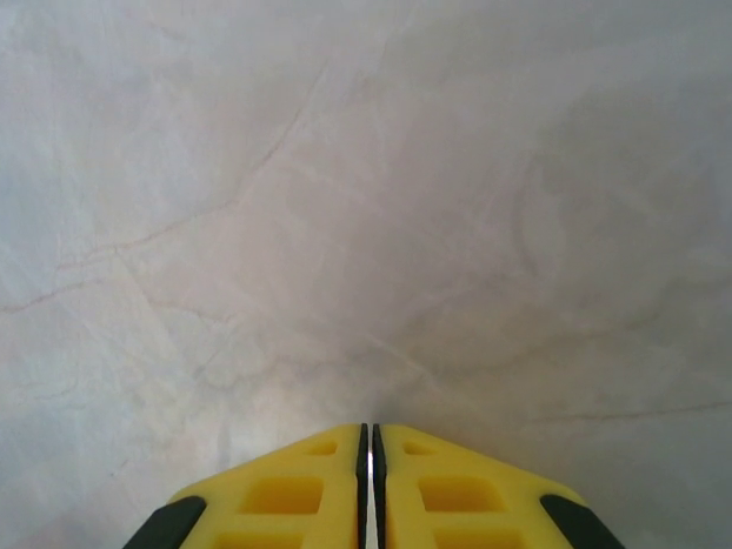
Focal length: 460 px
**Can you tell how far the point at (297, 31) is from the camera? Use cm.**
8.4 centimeters

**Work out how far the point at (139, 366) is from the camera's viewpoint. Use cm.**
12.8 centimeters

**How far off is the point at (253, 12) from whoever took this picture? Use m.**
0.088 meters

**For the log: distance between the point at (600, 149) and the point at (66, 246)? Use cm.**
13.8 centimeters

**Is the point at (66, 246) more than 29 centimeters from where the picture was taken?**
no

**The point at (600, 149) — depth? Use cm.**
6.7 centimeters

